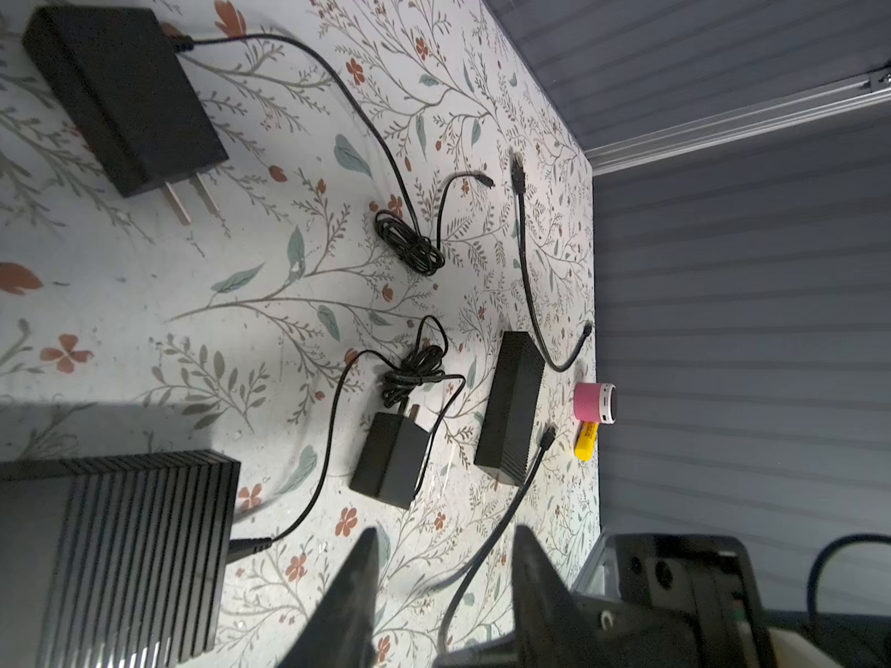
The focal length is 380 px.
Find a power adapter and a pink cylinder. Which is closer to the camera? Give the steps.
Power adapter: pixel (101, 52), depth ≈ 12.0 cm
Pink cylinder: pixel (595, 395), depth ≈ 61.2 cm
Depths: 12.0 < 61.2
Answer: power adapter
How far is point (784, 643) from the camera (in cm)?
12.3
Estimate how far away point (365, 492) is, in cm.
22.5
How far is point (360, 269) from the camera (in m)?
0.244
